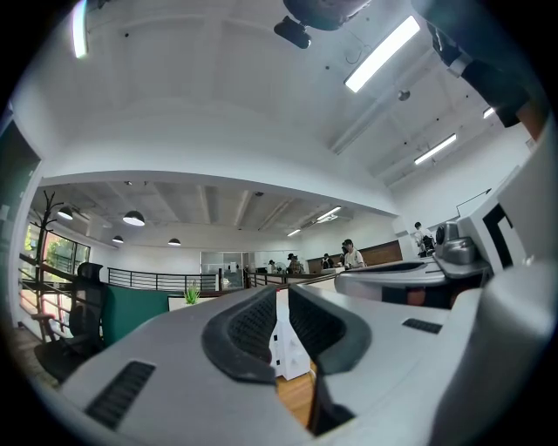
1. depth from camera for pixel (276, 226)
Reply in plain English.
From the lens, pixel (276, 226) is about 666.3 centimeters away.
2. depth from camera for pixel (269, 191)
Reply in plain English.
From the lens, pixel (269, 191) is about 172.5 centimeters away.
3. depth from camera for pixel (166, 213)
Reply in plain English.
From the lens, pixel (166, 213) is about 454.2 centimeters away.
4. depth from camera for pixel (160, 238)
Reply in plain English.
From the lens, pixel (160, 238) is about 477.4 centimeters away.
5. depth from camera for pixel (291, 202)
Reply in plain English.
From the lens, pixel (291, 202) is about 484.3 centimeters away.
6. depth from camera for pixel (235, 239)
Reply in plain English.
From the lens, pixel (235, 239) is about 626.3 centimeters away.
